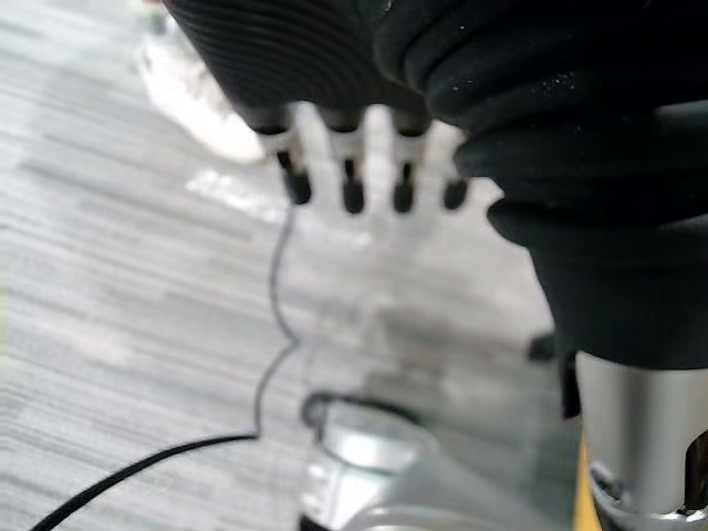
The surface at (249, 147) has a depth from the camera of 0.618 m.
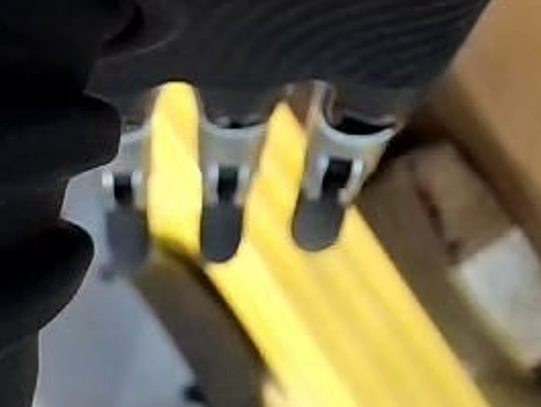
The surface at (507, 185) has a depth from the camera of 0.515 m.
